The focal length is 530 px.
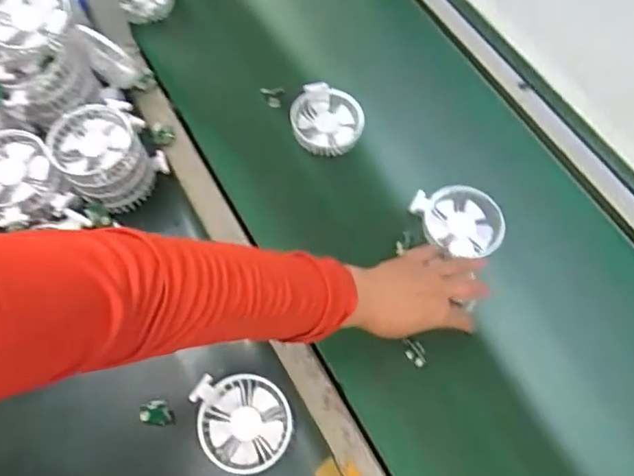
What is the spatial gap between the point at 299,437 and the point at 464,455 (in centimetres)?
29.4

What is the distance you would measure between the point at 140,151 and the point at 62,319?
13.38 inches

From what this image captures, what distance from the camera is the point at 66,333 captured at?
0.276 m

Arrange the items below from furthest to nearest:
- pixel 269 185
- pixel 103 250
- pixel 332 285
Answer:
pixel 269 185
pixel 332 285
pixel 103 250

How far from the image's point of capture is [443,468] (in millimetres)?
724

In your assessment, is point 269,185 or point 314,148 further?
point 269,185

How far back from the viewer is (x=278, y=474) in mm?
527

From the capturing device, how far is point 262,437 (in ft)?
1.676

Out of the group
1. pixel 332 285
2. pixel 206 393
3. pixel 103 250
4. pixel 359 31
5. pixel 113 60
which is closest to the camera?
pixel 103 250

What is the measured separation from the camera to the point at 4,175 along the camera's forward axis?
0.548 metres

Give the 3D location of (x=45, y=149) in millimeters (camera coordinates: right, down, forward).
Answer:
(-297, -96, 559)

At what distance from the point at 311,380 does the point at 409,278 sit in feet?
0.489

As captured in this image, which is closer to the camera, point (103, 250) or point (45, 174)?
point (103, 250)

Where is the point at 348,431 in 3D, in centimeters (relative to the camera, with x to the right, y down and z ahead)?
(3.2, 19.6, 53.6)

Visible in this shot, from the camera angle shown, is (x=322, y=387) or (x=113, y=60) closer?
(x=322, y=387)

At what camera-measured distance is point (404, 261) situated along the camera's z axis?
535mm

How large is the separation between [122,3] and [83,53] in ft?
0.552

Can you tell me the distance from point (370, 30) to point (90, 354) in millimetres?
1069

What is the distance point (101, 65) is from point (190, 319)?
43.6 cm

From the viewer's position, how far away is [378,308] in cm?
48.3

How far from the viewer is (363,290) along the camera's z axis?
483mm

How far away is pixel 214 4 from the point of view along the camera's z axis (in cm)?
80.8

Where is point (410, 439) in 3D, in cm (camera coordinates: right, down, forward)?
(12.9, 28.1, 74.2)
